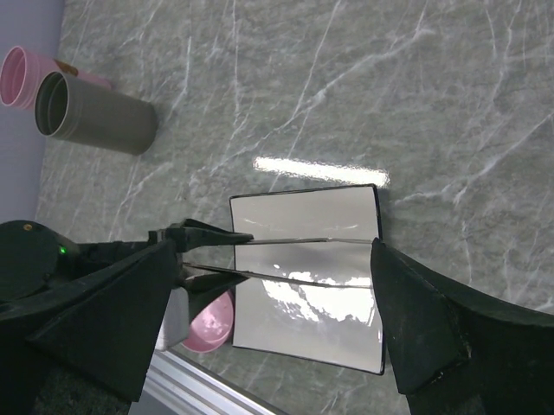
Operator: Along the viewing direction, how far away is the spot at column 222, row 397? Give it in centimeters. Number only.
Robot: 51.4
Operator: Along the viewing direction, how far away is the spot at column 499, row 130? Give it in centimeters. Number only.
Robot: 34.9
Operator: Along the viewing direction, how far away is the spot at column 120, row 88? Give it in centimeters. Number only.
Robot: 68.6
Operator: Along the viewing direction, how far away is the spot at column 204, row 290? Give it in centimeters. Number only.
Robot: 33.8
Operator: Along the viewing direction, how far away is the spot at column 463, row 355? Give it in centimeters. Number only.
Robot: 7.1
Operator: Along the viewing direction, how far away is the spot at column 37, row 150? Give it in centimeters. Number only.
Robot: 84.6
